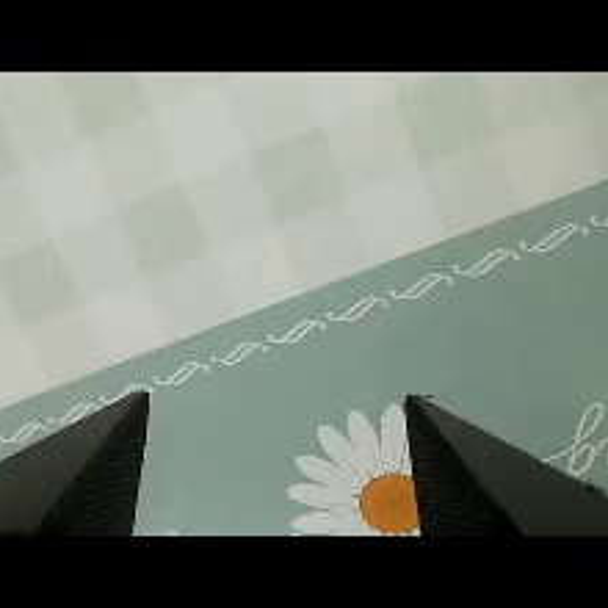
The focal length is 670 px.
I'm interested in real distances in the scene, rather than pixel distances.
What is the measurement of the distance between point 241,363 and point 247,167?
106mm

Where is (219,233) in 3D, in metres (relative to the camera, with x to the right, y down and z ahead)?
(-0.045, -0.038, 0.353)

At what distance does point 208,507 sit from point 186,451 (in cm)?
3.7

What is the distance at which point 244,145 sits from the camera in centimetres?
34.2

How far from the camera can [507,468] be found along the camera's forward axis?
0.297 feet

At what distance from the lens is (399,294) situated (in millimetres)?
353

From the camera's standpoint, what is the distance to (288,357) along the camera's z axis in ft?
1.19

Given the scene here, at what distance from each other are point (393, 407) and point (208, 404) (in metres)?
0.10

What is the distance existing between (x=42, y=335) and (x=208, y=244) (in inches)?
4.37

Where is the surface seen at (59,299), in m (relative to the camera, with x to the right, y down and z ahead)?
(-0.137, -0.002, 0.368)

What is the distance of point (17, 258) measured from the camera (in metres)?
0.36

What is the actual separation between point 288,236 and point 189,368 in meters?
0.09

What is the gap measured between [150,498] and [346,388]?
0.444ft

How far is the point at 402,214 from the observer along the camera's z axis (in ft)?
1.13

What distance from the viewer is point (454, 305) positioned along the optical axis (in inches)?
13.87

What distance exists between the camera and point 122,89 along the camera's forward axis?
1.122ft

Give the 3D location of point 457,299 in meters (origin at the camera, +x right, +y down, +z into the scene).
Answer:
(0.081, -0.002, 0.352)

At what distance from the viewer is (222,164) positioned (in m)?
0.34
